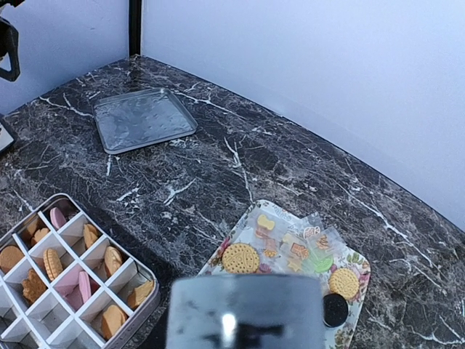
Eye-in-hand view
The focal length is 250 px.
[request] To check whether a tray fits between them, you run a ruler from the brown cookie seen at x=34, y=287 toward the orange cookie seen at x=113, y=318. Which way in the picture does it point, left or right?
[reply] right
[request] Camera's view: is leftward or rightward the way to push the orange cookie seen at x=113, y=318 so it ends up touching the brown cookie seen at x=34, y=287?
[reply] leftward
